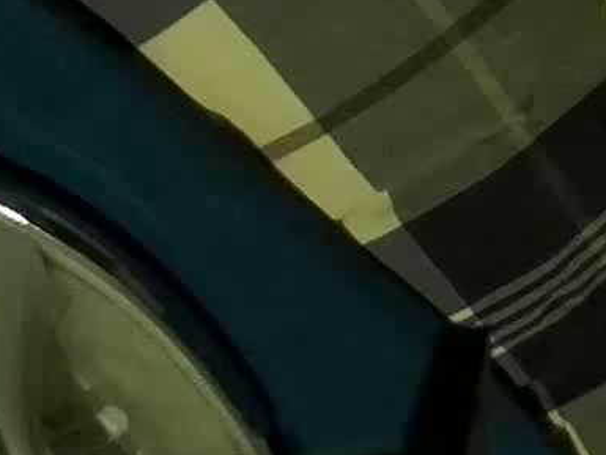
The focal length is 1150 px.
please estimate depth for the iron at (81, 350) 57.8 centimetres
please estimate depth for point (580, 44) 56.2 centimetres
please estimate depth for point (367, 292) 60.8 centimetres
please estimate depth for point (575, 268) 60.7 centimetres
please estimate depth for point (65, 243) 56.8 centimetres
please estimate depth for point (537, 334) 62.3 centimetres
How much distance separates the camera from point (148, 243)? 60.2 centimetres
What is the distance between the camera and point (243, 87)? 56.2 centimetres
